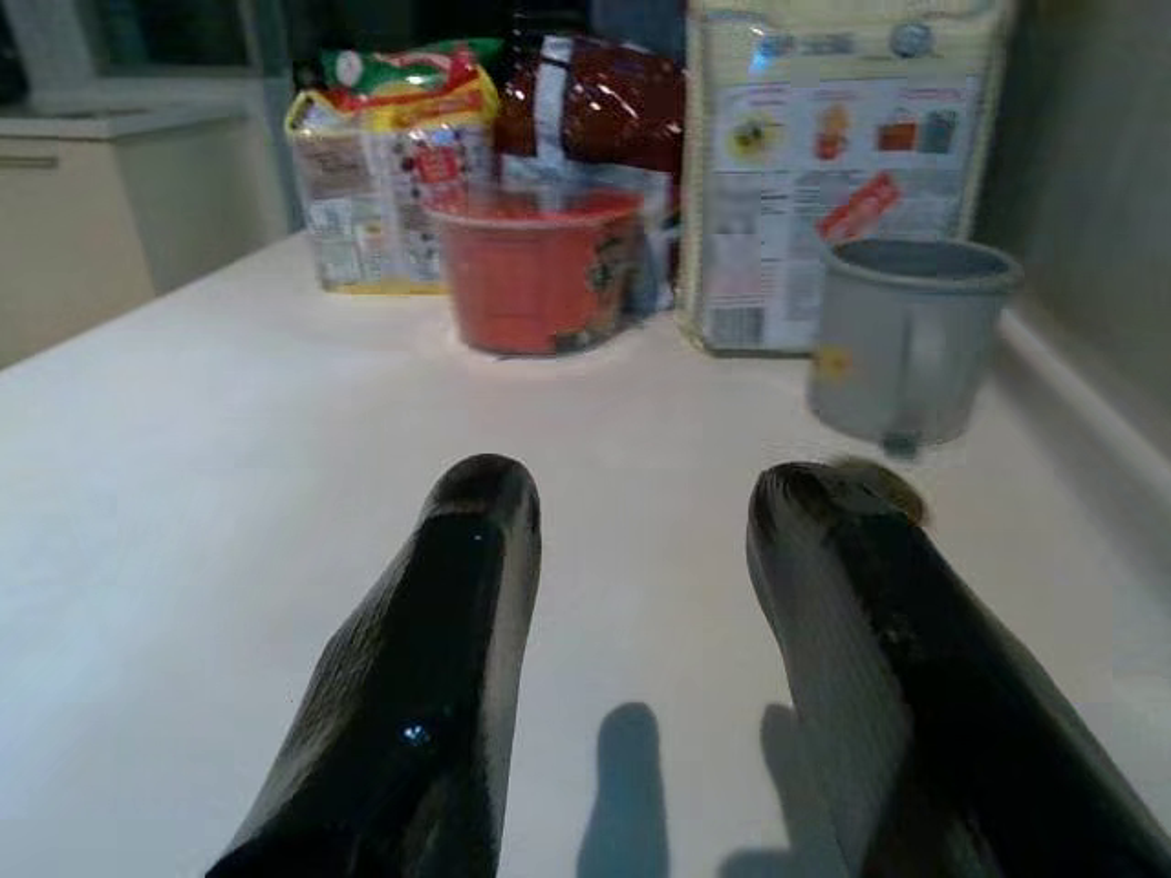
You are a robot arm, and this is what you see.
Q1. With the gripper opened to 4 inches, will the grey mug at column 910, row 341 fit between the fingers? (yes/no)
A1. Yes.

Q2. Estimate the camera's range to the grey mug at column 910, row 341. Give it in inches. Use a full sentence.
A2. Measured from the camera, the grey mug at column 910, row 341 is 12.1 inches away.

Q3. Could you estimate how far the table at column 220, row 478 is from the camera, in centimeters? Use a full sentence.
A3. The z-distance from the camera to the table at column 220, row 478 is 32.3 centimeters.

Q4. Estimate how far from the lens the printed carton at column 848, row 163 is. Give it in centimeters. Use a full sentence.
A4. Along the camera's viewing axis, the printed carton at column 848, row 163 is 37.2 centimeters out.

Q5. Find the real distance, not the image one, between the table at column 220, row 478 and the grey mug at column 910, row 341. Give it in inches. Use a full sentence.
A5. Going straight from the table at column 220, row 478 to the grey mug at column 910, row 341 covers 11.8 inches.

